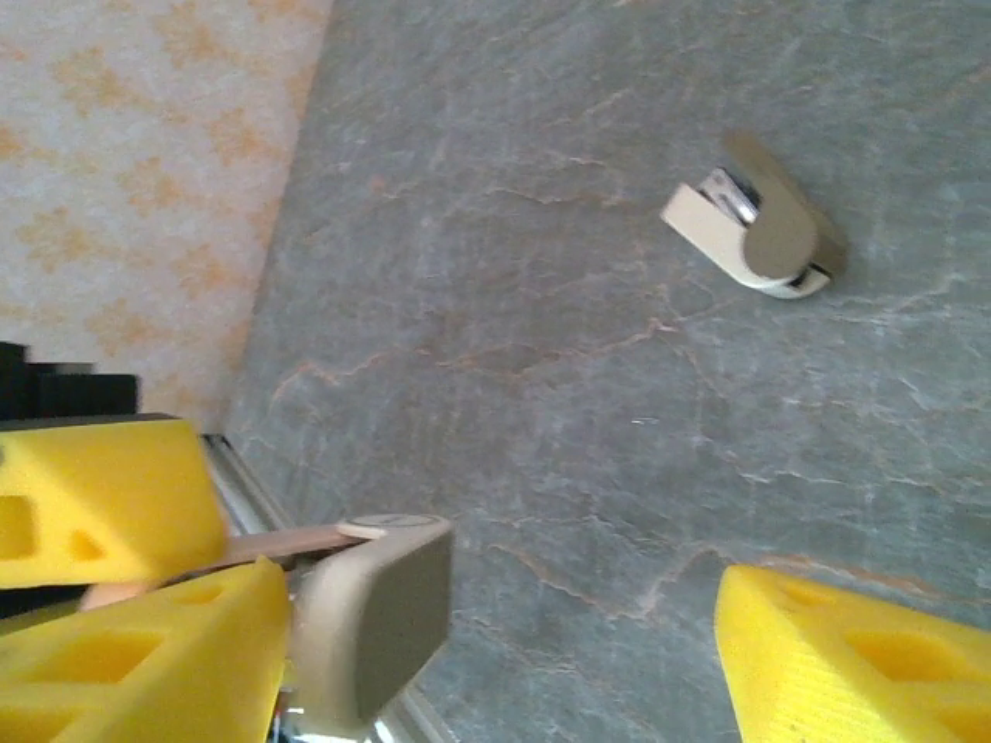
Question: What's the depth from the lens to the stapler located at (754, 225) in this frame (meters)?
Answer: ~0.21 meters

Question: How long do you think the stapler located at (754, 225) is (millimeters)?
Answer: ~58 millimeters

